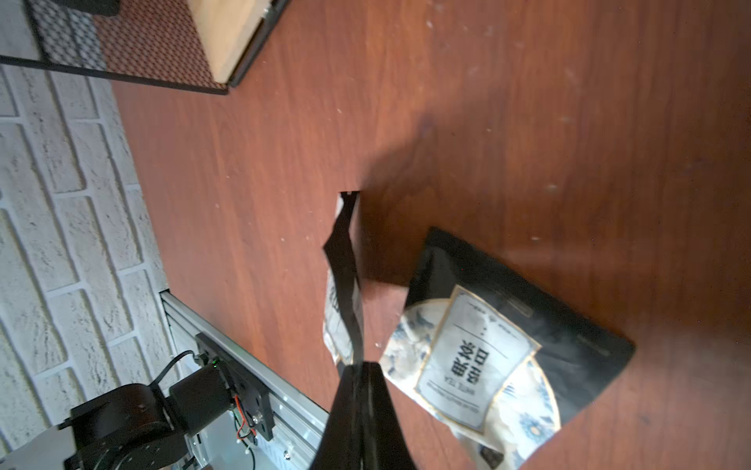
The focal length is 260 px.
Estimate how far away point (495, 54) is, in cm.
9.2
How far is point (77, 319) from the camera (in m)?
0.477
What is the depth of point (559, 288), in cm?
9.6
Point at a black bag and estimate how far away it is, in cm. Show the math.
Location: (488, 350)
Opposite edges: (450, 426), (535, 287)
Apparent size = sqrt((535 - 450)^2 + (426 - 287)^2) = 163 px
True size: about 6.5 cm
Depth = focal length * true size / apparent size = 260 * 6.5 / 163 = 10.4 cm
